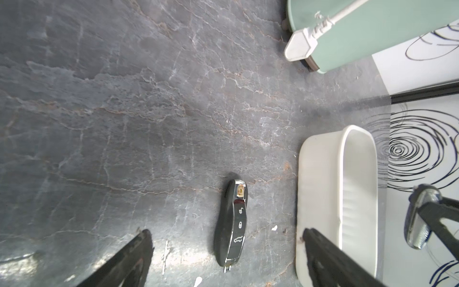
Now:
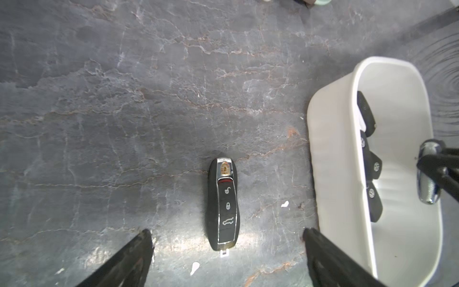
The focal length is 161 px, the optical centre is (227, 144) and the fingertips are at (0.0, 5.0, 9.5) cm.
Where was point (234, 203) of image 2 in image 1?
[245, 223]
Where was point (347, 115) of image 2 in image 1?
[335, 163]
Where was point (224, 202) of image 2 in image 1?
[238, 221]
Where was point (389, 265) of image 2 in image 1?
out of view
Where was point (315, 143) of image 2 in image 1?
[304, 179]
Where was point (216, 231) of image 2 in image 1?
[227, 248]
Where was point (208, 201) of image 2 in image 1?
[219, 218]
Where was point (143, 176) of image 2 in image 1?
[170, 186]
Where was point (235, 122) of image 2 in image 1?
[249, 150]
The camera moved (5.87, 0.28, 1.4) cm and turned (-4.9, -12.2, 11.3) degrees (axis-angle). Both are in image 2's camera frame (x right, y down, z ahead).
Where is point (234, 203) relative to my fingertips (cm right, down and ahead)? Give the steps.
In image 1: (245, 223)
Lens distortion: small
With the camera's turn undone = (245, 223) rotated by (4.9, 12.2, -11.3) degrees = (294, 202)
Disparity in x = 294 − 234 = 60 px
Pixels from centre = 294 − 227 = 67 px
Depth = (focal length × move right − pixels from centre × move ahead) ÷ disparity = (161 × 5.87 − 67 × 1.4) ÷ 60 = (945.07 − 93.8) ÷ 60 = 851.27 ÷ 60 = 14.2 cm
Right of the camera ≈ 0.6 cm
Down from the camera ≈ 4.8 cm
From the fingertips = (right, down, depth) − fingertips = (0.6, 4.8, 14.2) − (0.0, 5.0, 9.5) = (0.6, -0.2, 4.7) cm
Between the fingers? no
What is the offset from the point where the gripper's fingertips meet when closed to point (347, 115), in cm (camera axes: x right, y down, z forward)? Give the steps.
In image 1: (335, 163)
Lens distortion: small
With the camera's turn undone = (335, 163) rotated by (4.9, 12.2, -11.3) degrees = (394, 122)
Disparity in x = 394 − 347 = 47 px
Pixels from centre = 394 − 227 = 167 px
Depth = (focal length × move right − pixels from centre × move ahead) ÷ disparity = (161 × 5.87 − 167 × 1.4) ÷ 47 = (945.07 − 233.8) ÷ 47 = 711.27 ÷ 47 = 15.1 cm
Right of the camera = (x − centre x) × depth ÷ focal length = (347 − 227) × 15.1 ÷ 161 = 11.3 cm
Down from the camera = (y − centre y) × depth ÷ focal length = (115 − 144) × 15.1 ÷ 161 = -2.7 cm
From the fingertips = (right, down, depth) − fingertips = (11.3, -2.7, 15.1) − (0.0, 5.0, 9.5) = (11.3, -7.7, 5.6) cm
Between the fingers? no
